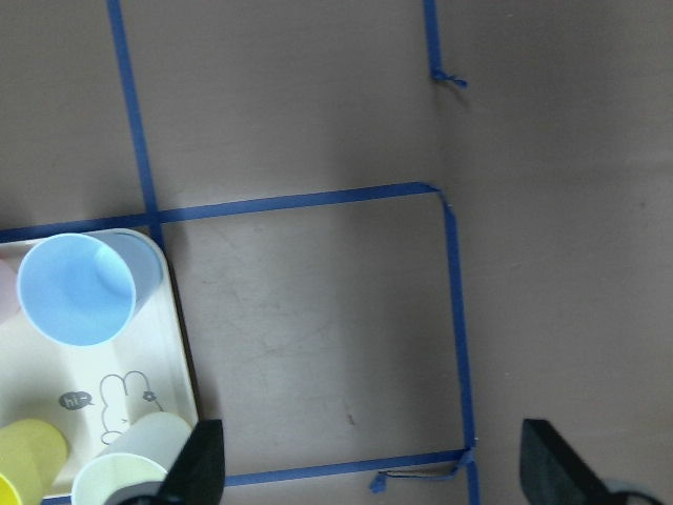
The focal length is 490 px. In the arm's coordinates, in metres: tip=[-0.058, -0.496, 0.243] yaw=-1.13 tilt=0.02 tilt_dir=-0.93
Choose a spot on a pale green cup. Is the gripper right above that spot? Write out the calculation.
Pale green cup: pixel (121, 475)
Spot straight below the gripper: (349, 291)
Gap right in the picture: about -0.191 m
Gap up in the picture: about -0.144 m
Picture right, in the arm's axes = (cos(yaw), sin(yaw)) = (cos(-1.13), sin(-1.13)) = (0.427, -0.904)
Picture up, in the arm's axes = (-sin(yaw), cos(yaw)) = (0.904, 0.427)
Move = gap right * picture right + gap up * picture up = -0.191 * (0.427, -0.904) + (-0.144) * (0.904, 0.427) = (-0.212, 0.111) m
New position = tip + move = (-0.058, -0.496) + (-0.212, 0.111) = (-0.270, -0.385) m
Length of the move = sqrt((-0.212)^2 + 0.111^2) = 0.239 m
Lined up (within 0.02 m)? 0.239 >= 0.02, so no
